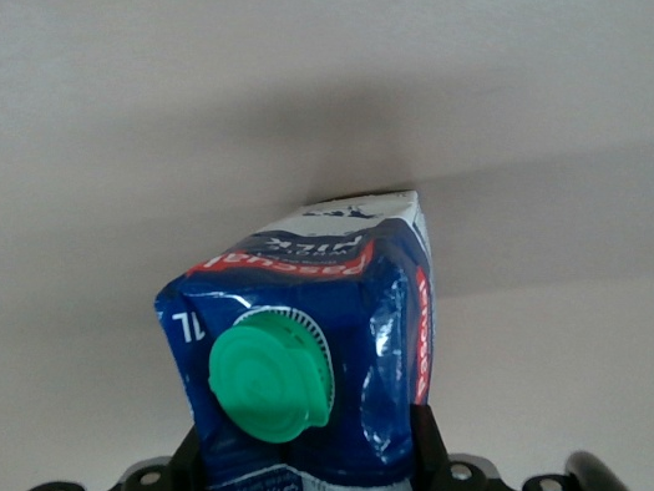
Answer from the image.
What's the distance to the green cap at <269, 380> from the camera position, in inches?
4.2

Tell me: pixel <497, 330> or pixel <328, 226>, which is nearer the camera?
pixel <328, 226>

Find how much deeper pixel <150, 424> is than pixel <319, 271> in this image. [inches]
11.2

Could you estimate how far pixel <341, 314> is from the camera, in inches?
4.2

how about pixel <572, 395>, is it farther than 5 inches from the camera
Write 1 for yes and 0 for no.
1

